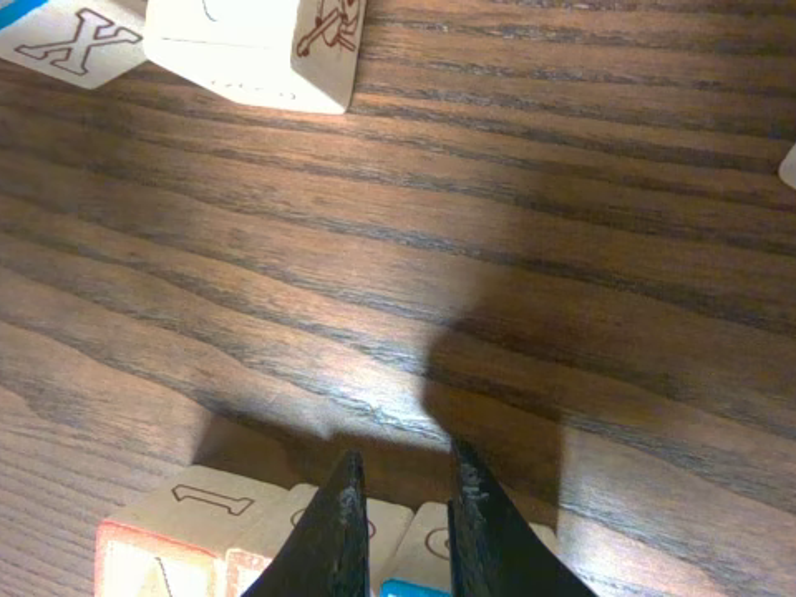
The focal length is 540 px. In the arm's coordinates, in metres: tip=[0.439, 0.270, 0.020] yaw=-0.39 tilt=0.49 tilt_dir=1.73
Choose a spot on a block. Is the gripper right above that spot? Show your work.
Block: pixel (266, 50)
Going straight down, the gripper lands at: (421, 452)
Error right in the picture: about -0.019 m
Error up in the picture: about 0.077 m
Picture right, in the arm's axes = (cos(yaw), sin(yaw)) = (cos(-0.39), sin(-0.39)) = (0.925, -0.380)
Picture up, in the arm's axes = (-sin(yaw), cos(yaw)) = (0.380, 0.925)
Move = error right * picture right + error up * picture up = -0.019 * (0.925, -0.380) + 0.077 * (0.380, 0.925) = (0.012, 0.078) m
New position = tip + move = (0.439, 0.270) + (0.012, 0.078) = (0.451, 0.348) m
Distance to move = sqrt(0.012^2 + 0.078^2) = 0.079 m
Lined up (within 0.02 m)? 0.079 >= 0.02, so no
